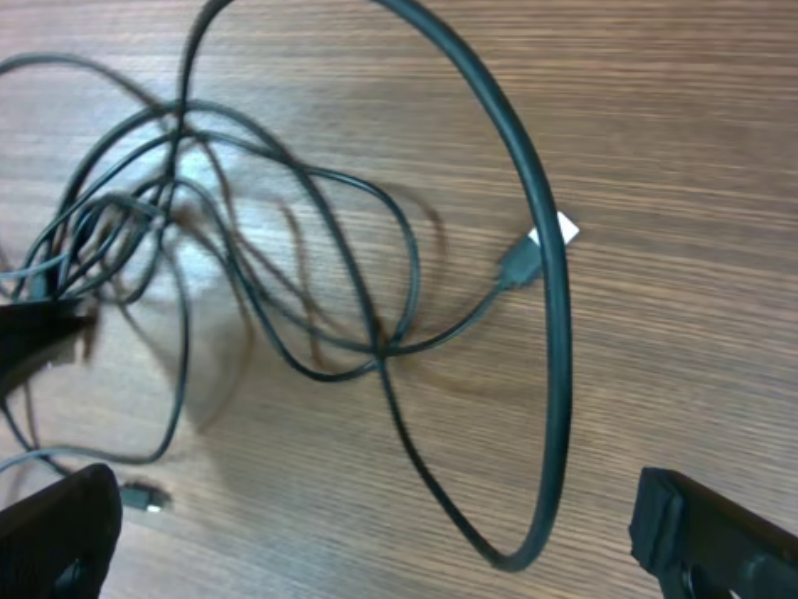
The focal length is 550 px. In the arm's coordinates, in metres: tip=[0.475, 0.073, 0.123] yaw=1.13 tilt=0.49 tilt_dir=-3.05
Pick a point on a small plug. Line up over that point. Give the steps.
Small plug: at (519, 263)
Spot straight below the gripper: (471, 378)
Gap right in the image: about 0.019 m
Gap up in the image: about 0.047 m
Image right, in the arm's axes = (cos(yaw), sin(yaw)) = (cos(1.13), sin(1.13)) = (0.427, 0.904)
Image up, in the arm's axes = (-sin(yaw), cos(yaw)) = (-0.904, 0.427)
Move = gap right * image right + gap up * image up = 0.019 * (0.427, 0.904) + 0.047 * (-0.904, 0.427) = (-0.034, 0.037) m
New position = tip + move = (0.475, 0.073) + (-0.034, 0.037) = (0.441, 0.110) m
Distance to move = sqrt((-0.034)^2 + 0.037^2) = 0.050 m
Lined up before moving (within 0.02 m)? 0.050 >= 0.02, so no
